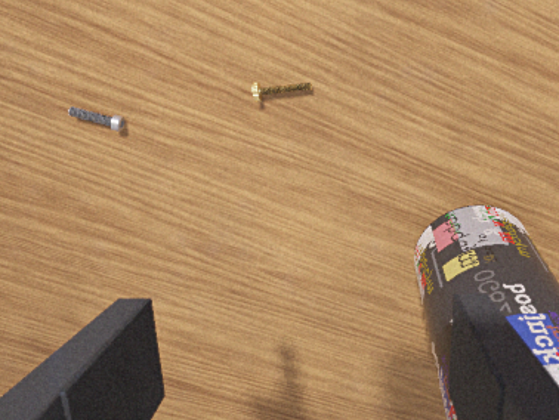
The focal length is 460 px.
Could you check which is nearer to the camera, the bolt at [277, 89] or pixel [119, 204]? The bolt at [277, 89] is closest.
Checking: how far is pixel [258, 394] from my camera right now? Roughly is fine. Approximately 27 cm.
How much distance lies between pixel [194, 201] and the bolt at [277, 89], point to point? Roughly is fine. I get 7 cm.
